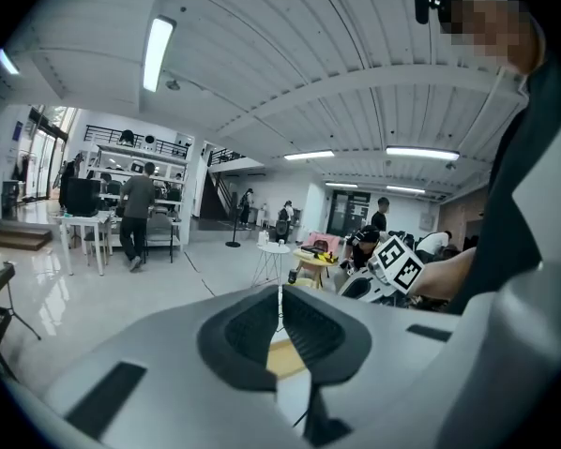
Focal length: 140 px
Is it more than 10 m from the camera to the surface at (262, 212)?
1) No 2) Yes
1)

At what distance from the camera does the surface at (401, 245) appear?
1) 0.55 m 2) 0.35 m 3) 0.22 m
3)

i need the depth for the surface at (325, 271)
1) 9.76 m 2) 5.30 m 3) 1.56 m 4) 2.88 m
4)

